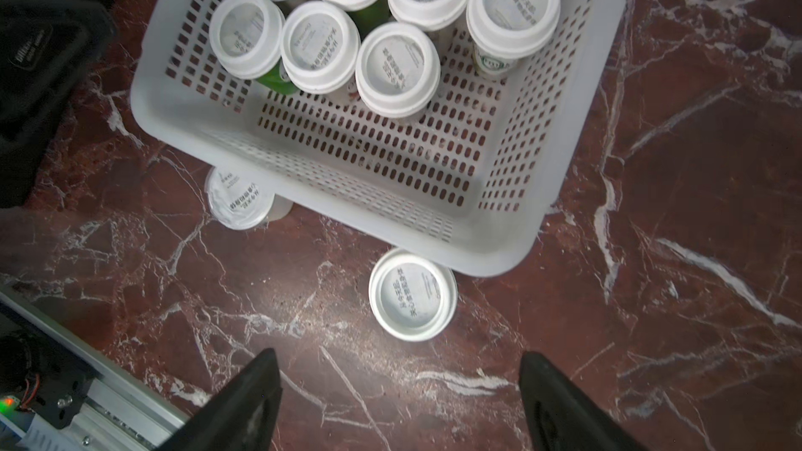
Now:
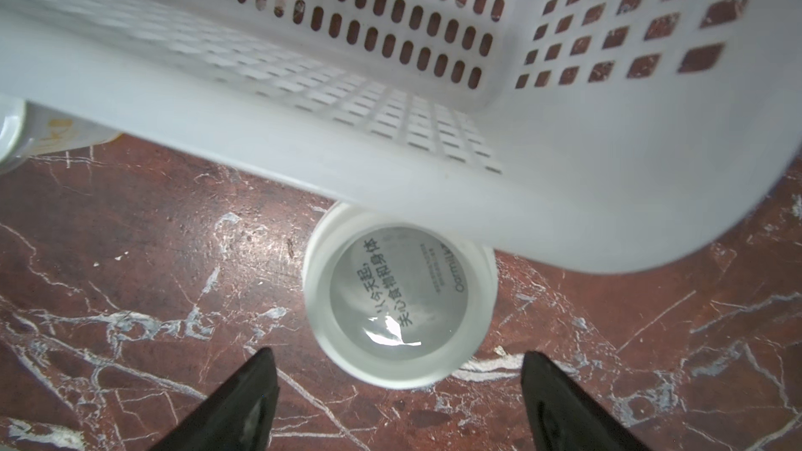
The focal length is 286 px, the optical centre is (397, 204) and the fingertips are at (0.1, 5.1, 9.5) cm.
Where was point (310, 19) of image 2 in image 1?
[382, 171]
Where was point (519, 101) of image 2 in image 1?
[477, 214]
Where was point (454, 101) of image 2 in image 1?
[450, 211]
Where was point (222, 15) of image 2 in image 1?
[343, 168]
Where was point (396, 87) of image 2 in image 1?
[419, 203]
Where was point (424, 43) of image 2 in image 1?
[435, 184]
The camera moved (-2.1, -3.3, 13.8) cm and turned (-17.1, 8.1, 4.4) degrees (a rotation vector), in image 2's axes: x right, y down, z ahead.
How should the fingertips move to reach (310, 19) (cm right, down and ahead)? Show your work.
Match in image 1: (382, 171)
Lens distortion: small, but non-square pixels can throw off triangulation
Depth by eye ≈ 14.5 cm
Right of the camera ≈ -4.4 cm
Down from the camera ≈ -8.8 cm
From the fingertips = (right, down, depth) - fingertips = (-4.4, -8.8, 14.5) - (0.1, 5.1, 9.5) = (-4.5, -13.9, 5.0) cm
Would the fingertips close on that exact spot? no
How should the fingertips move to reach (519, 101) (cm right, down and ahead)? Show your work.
Match in image 1: (477, 214)
Lens distortion: small
Corrected for the turn = (477, 214) rotated by (17.1, -8.1, -4.4) degrees = (434, 123)
Disparity in x = 434 - 519 = -85 px
Pixels from centre = 434 - 397 = 37 px
Depth = (focal length × move right - pixels from centre × move ahead) / disparity = (286 × (-2.1) - 37 × 13.8) / (-85) = (-600.6 - 510.6) / (-85) = -1111.2 / (-85) = 13.1 cm
Right of the camera ≈ 5.6 cm
Down from the camera ≈ -4.4 cm
From the fingertips = (right, down, depth) - fingertips = (5.6, -4.4, 13.1) - (0.1, 5.1, 9.5) = (5.5, -9.5, 3.6) cm
Would the fingertips close on that exact spot? no
